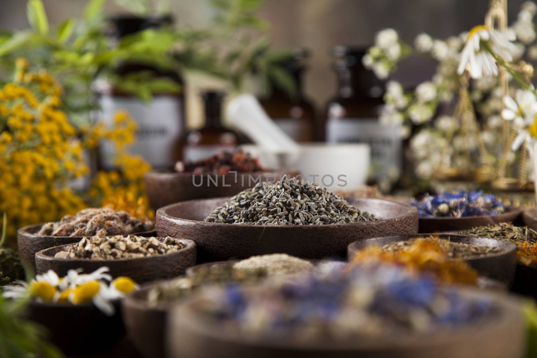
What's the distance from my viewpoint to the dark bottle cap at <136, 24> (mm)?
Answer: The depth is 826 mm.
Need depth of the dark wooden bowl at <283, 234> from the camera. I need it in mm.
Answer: Somewhere near 445 mm.
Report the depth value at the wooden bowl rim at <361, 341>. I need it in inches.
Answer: Its depth is about 13.2 in.
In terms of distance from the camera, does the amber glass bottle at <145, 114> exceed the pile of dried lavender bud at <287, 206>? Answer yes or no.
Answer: yes
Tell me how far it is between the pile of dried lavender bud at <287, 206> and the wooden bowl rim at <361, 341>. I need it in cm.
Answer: About 15.9 cm apart.
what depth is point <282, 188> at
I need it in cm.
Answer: Maybe 50.1 cm.
